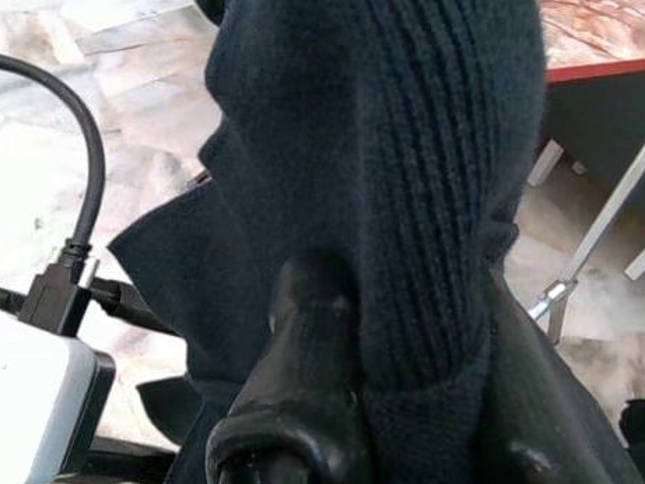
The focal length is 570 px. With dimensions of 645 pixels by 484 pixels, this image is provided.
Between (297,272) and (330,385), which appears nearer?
(330,385)

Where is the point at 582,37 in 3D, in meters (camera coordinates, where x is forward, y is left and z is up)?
(0.628, -0.293, 0.231)

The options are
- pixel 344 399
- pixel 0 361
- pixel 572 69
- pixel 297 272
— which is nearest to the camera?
pixel 344 399

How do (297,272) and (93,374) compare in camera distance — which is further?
(93,374)

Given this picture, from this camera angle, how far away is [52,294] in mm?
209

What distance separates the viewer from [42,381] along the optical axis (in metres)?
0.168

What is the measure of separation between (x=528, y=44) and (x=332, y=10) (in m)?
0.022

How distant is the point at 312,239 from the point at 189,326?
0.250 ft

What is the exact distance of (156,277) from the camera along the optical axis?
15.7 cm

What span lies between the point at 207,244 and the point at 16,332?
0.081m

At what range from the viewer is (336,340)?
0.210ft

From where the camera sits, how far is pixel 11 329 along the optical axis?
0.180 m

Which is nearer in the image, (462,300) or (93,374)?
(462,300)

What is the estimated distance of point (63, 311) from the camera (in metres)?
0.207

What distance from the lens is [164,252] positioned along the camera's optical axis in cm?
15.3

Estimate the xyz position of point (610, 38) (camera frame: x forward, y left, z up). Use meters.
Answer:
(0.651, -0.337, 0.238)

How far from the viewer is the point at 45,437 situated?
0.165 meters

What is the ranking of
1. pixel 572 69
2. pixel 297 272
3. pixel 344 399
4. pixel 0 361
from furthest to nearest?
pixel 572 69 > pixel 0 361 > pixel 297 272 > pixel 344 399

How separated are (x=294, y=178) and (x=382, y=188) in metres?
0.039

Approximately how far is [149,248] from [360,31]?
11.0 centimetres

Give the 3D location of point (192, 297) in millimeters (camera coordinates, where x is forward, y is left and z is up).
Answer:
(156, 36, -15)

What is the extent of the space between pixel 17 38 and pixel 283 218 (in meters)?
1.690

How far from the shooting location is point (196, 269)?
15.1 centimetres
